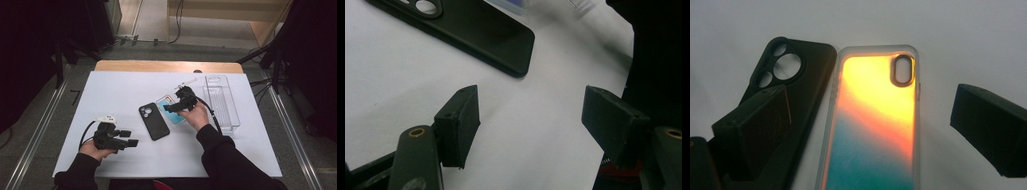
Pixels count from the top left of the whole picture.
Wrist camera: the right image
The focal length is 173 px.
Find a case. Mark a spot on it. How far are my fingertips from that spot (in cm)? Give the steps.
Where the fingertips would meet: at (871, 104), depth ~ 11.2 cm
Case: at (873, 127), depth ~ 14.3 cm
Ahead = object depth - fingertip depth = 14.3 - 11.2 = 3.1 cm
Right of the fingertips ~ 0.4 cm
Down from the fingertips ~ 2.1 cm
Distance = sqrt(ahead**2 + right**2 + down**2) = sqrt(3.1**2 + 0.4**2 + 2.1**2) = 3.8 cm
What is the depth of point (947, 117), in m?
0.136
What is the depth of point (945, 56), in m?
0.156
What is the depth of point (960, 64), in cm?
15.0
